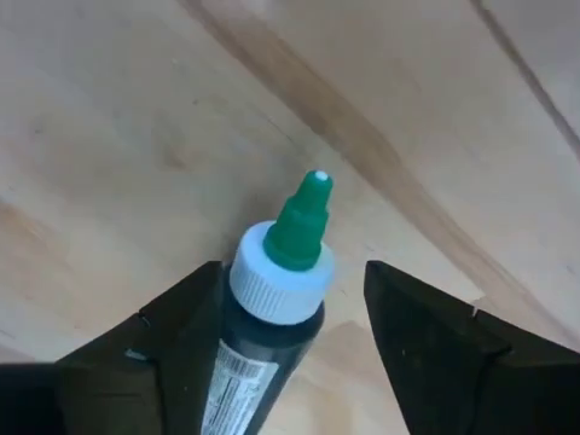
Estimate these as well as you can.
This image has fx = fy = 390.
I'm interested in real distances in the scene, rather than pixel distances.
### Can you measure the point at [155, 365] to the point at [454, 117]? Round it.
Best guess: 9 cm.

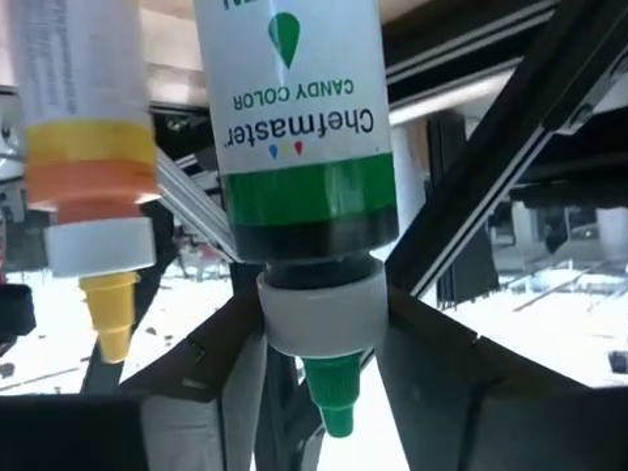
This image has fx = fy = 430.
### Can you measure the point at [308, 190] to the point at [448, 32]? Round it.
Best guess: 14 cm.

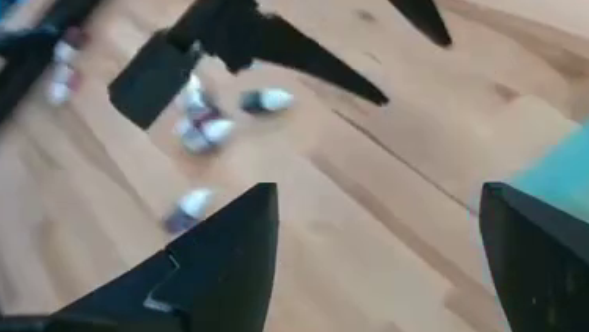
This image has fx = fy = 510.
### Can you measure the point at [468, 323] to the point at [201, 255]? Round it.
Best guess: 28 cm.

